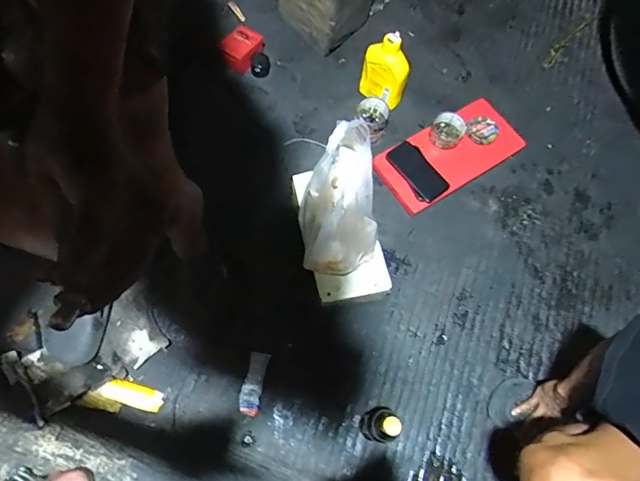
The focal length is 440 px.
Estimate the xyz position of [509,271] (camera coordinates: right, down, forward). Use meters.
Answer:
(0.438, 0.071, 1.022)

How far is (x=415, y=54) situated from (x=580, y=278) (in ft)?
2.384

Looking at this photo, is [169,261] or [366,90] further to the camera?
[366,90]

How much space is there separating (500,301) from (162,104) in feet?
2.676

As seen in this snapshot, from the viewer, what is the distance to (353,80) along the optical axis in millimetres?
1182

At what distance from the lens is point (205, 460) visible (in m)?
0.842

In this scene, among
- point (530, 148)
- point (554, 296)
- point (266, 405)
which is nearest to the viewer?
point (266, 405)

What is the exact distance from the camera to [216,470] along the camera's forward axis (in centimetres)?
83.4

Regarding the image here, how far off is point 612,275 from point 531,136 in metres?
0.425

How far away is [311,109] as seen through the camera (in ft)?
3.933

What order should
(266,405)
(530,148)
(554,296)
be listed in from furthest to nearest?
(530,148) → (554,296) → (266,405)

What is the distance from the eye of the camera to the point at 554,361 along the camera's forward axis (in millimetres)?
952

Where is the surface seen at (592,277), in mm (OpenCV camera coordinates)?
(649, 89, 1053)

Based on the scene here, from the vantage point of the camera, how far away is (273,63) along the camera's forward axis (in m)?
1.258

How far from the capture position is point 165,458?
0.832 m

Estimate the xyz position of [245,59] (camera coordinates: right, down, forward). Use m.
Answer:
(-0.200, -0.487, 1.190)

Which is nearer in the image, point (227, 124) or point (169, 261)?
point (169, 261)

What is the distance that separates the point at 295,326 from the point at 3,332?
1.981 feet

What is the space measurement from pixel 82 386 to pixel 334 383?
503 millimetres

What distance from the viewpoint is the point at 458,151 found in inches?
42.31

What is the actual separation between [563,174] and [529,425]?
60.3 centimetres

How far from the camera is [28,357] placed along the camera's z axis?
34.78 inches
